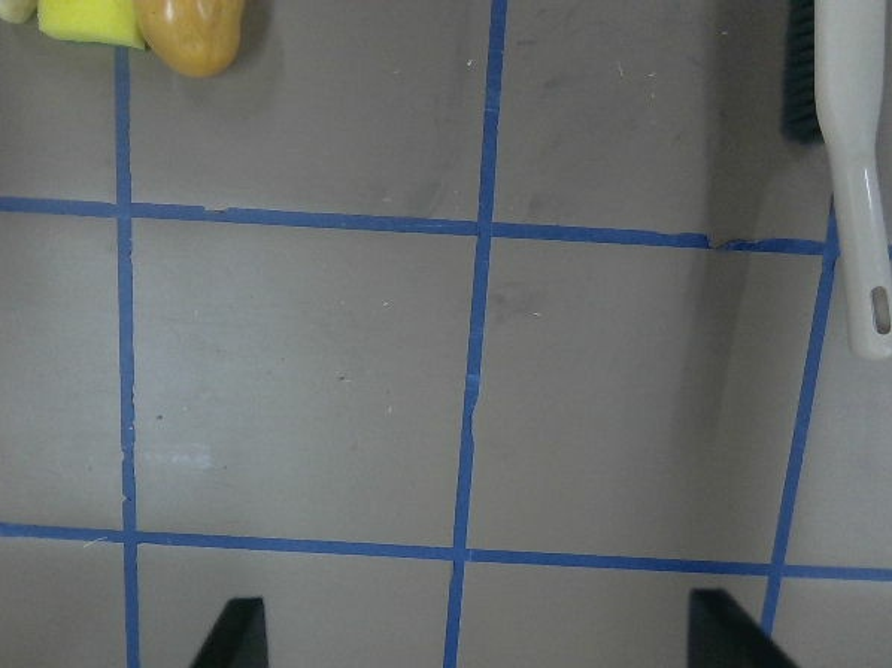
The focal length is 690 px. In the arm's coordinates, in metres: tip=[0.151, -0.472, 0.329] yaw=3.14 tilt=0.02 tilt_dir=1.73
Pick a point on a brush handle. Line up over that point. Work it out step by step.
Brush handle: at (850, 26)
Spot straight below the gripper: (439, 382)
Offset right in the image ~ 0.237 m
Offset up in the image ~ 0.210 m
Image right, in the arm's axes = (cos(yaw), sin(yaw)) = (cos(3.14), sin(3.14)) = (-1.000, 0.002)
Image up, in the arm's axes = (-sin(yaw), cos(yaw)) = (-0.002, -1.000)
Move = offset right * image right + offset up * image up = 0.237 * (-1.000, 0.002) + 0.210 * (-0.002, -1.000) = (-0.237, -0.210) m
Goal = tip + move = (0.151, -0.472) + (-0.237, -0.210) = (-0.086, -0.682) m
Length of the move = sqrt((-0.237)**2 + (-0.210)**2) = 0.317 m
Already lined up (within 0.02 m)? 0.317 >= 0.02, so no
